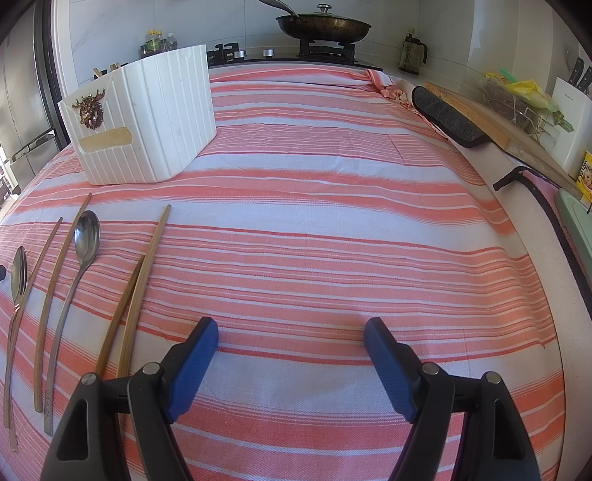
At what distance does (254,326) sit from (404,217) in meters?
0.14

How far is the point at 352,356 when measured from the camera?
105 mm

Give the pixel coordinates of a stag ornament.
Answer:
(90,110)

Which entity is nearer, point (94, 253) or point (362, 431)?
point (362, 431)

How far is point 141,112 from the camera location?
0.487ft

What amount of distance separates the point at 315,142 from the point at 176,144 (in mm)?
145

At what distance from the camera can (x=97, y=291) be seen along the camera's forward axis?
0.395 feet

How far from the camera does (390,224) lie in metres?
0.17

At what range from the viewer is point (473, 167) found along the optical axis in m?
0.24

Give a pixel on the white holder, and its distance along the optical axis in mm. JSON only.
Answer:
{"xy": [146, 115], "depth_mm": 153}

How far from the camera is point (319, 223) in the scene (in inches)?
6.54

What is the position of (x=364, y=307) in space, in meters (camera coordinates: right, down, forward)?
(0.038, 0.036, 0.124)

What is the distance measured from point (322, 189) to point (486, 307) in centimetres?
15.6

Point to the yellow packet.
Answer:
(591, 176)

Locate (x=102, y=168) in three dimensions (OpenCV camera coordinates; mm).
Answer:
(-213, -84, 191)

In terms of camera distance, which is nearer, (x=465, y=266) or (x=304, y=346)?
(x=304, y=346)

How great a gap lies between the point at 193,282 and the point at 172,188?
0.11 m

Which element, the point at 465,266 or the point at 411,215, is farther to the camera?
the point at 411,215

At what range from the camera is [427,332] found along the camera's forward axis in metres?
0.11

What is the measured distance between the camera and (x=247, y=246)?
5.95 inches
